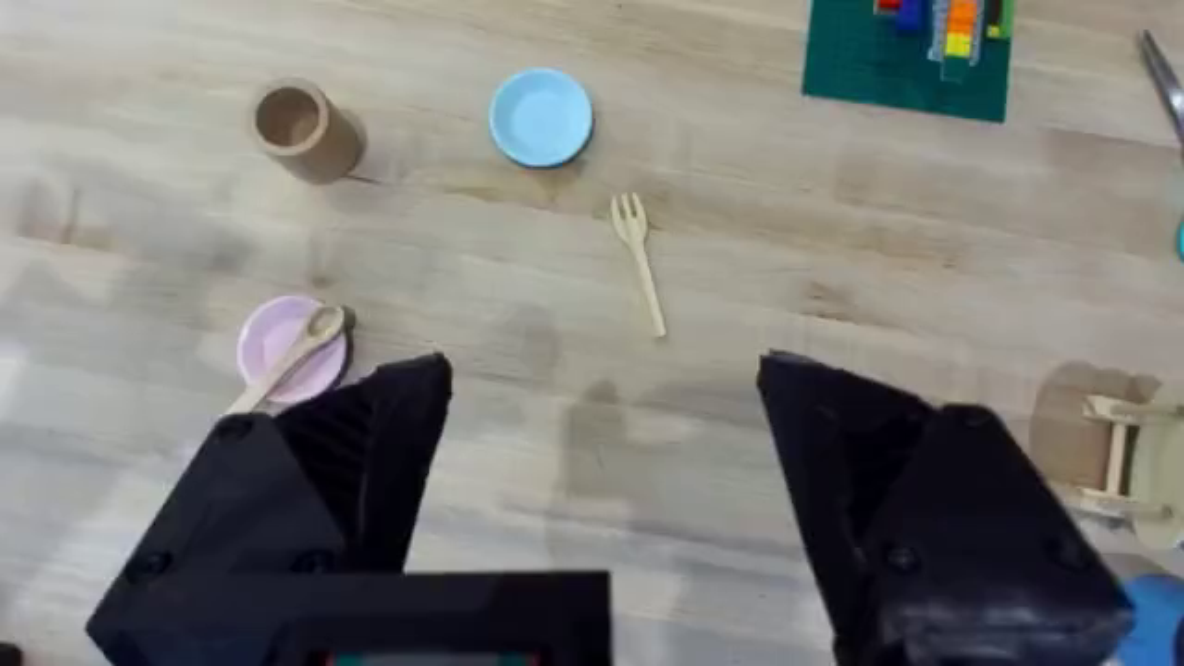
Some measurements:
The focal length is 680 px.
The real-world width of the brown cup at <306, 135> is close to 5.4 cm.
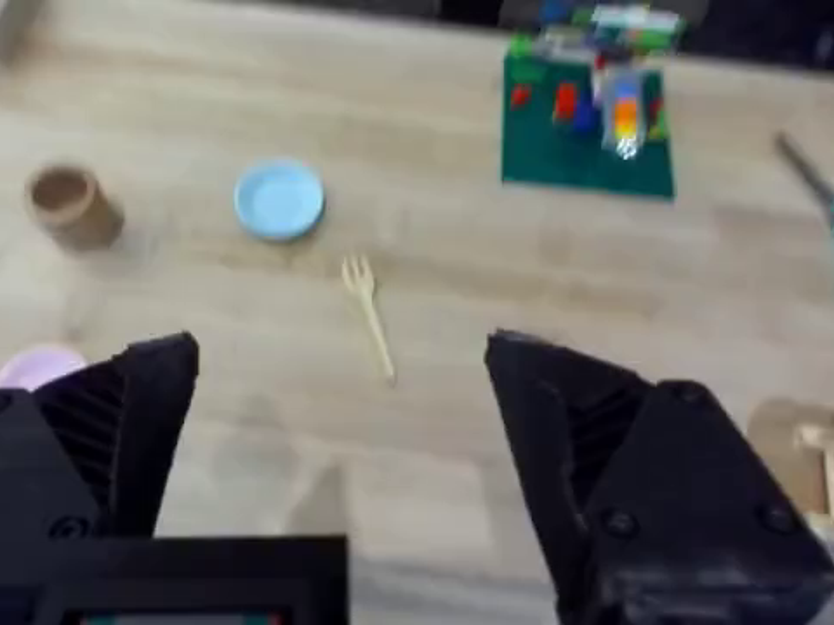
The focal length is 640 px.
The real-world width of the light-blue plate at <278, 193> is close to 7.9 cm.
